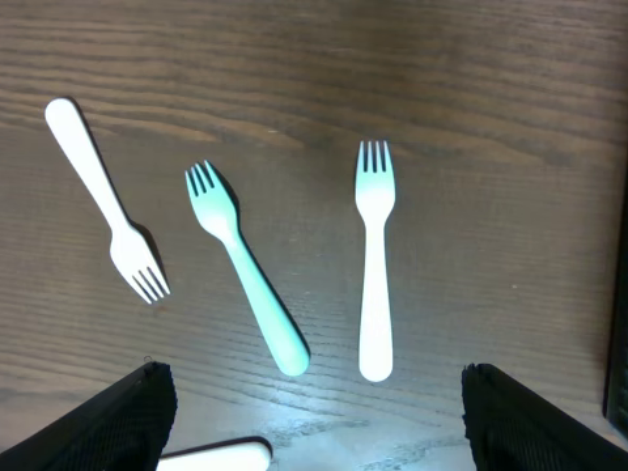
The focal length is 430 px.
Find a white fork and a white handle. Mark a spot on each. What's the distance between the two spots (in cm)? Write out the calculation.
White fork: pixel (376, 172), depth: about 28.0 cm
White handle: pixel (64, 119), depth: about 29.9 cm
Difference across the image: about 22.1 cm
Depth difference = 29.9 - 28.0 = 1.9 cm
Total distance = sqrt(difference across the image^2 + depth difference^2) = sqrt(22.1^2 + 1.9^2) = 22.2 cm
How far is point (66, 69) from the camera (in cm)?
30.4
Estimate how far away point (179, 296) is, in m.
0.296
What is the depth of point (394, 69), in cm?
29.0
